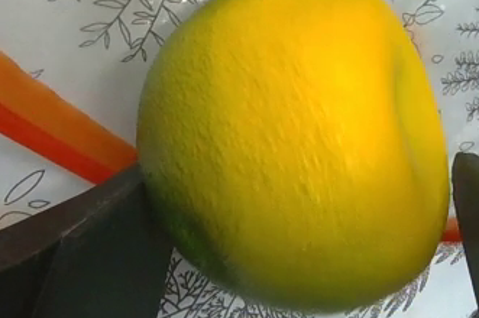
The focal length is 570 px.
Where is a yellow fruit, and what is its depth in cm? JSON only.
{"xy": [297, 134], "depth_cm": 10.4}
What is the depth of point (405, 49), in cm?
13.4
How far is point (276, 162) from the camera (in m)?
0.10
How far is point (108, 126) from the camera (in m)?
0.14
